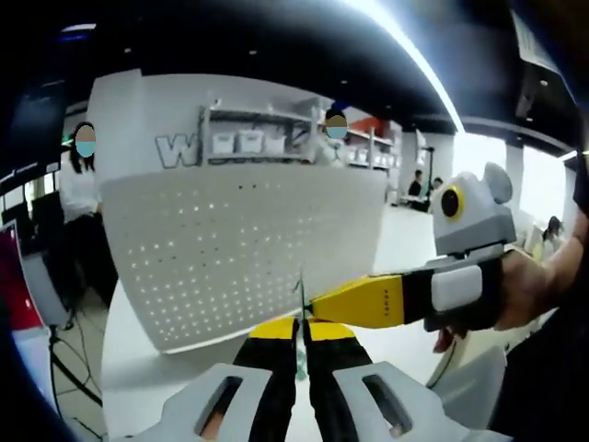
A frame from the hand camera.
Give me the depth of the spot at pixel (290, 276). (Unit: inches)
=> 17.2
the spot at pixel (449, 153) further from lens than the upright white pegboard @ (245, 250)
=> Yes
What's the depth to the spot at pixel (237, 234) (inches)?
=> 13.2
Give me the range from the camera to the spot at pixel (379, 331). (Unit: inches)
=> 16.0
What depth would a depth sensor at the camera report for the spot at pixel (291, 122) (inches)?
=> 103.1
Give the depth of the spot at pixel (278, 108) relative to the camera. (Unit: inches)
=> 107.9
